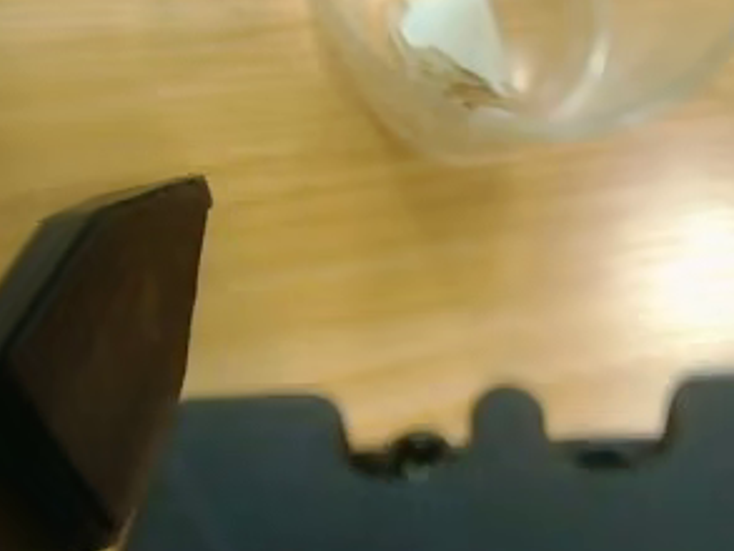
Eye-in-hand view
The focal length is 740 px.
Operator: What distance is the spot at pixel (494, 46) from the camera at (cm)? A rough figure will do.
Robot: 18cm.
Operator: Estimate how far the spot at pixel (377, 103) lies from the spot at pixel (494, 46) in the physical scene. Give it in cm. A rough figure will do.
Robot: 3cm.
Operator: Does the spot at pixel (697, 276) sit beyond the 8cm mark from the camera?
Robot: Yes.
Operator: i need the depth for the spot at pixel (685, 349)
Give it in cm. A rough figure will do.
Robot: 18cm.
Operator: The spot at pixel (377, 103) — depth (cm)? A rough figure will do.
Robot: 18cm.
Operator: the depth at the spot at pixel (572, 316) (cm)? A rough figure will do.
Robot: 18cm.
Operator: Find the distance between the spot at pixel (38, 149) and the spot at pixel (266, 251). Give it in cm. A rough figure will do.
Robot: 6cm.
